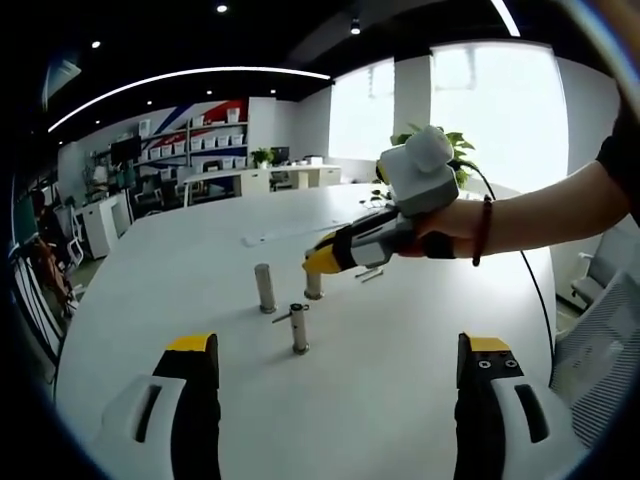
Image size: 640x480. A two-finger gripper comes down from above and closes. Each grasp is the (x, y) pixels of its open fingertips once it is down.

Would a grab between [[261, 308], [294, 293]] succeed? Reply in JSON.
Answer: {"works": false, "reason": "misses"}

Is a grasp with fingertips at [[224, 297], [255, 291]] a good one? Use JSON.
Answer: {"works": false, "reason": "finger_hits_object"}

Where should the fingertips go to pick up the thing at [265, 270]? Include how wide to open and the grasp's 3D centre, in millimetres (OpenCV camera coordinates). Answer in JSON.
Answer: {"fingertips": [[249, 289], [280, 285]], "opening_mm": 41, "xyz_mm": [-86, 56, 254]}

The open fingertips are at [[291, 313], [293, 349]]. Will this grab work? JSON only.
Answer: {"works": true}

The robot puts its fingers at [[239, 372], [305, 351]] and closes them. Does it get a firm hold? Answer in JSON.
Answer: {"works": false, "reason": "misses"}

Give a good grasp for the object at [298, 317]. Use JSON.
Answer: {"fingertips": [[273, 343], [313, 322]]}

